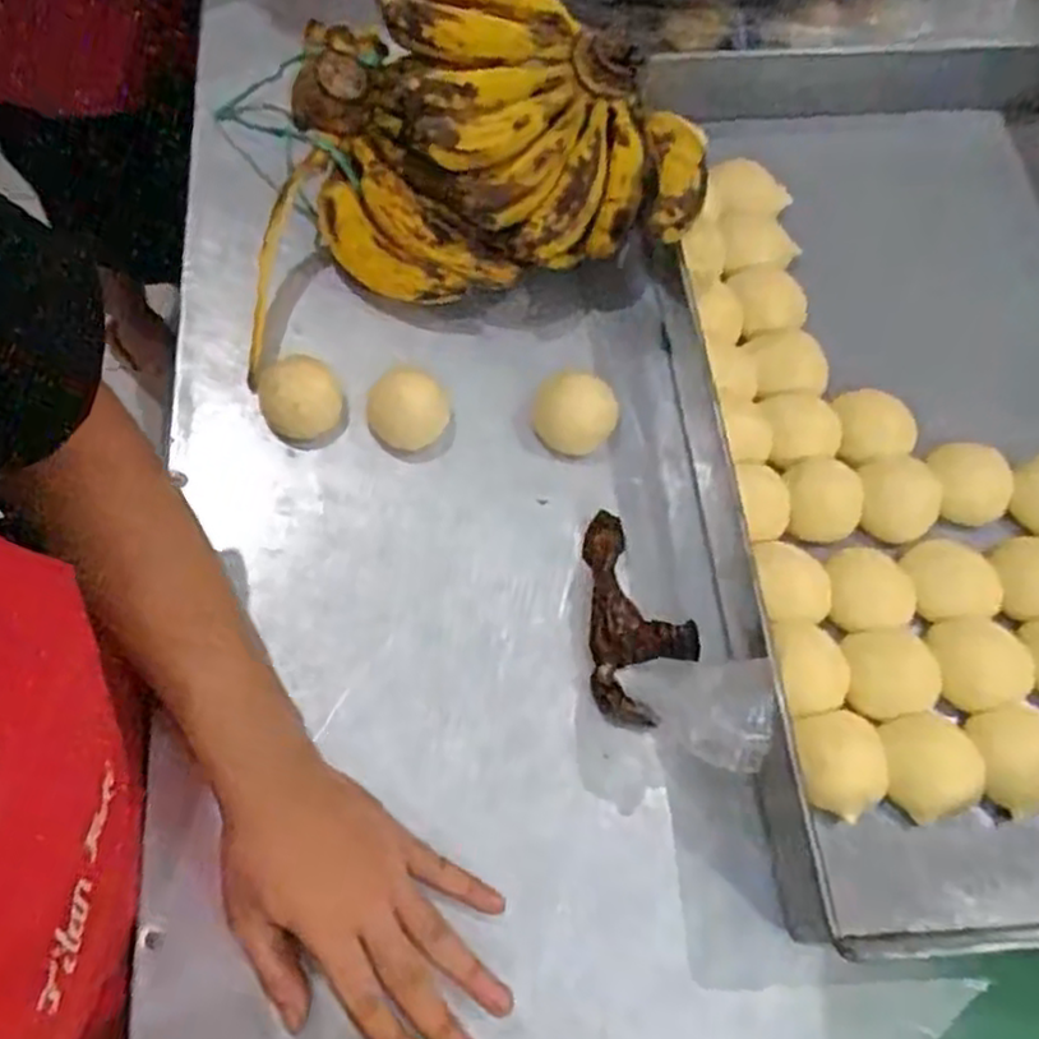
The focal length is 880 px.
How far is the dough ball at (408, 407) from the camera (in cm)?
59.3
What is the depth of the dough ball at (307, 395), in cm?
60.0
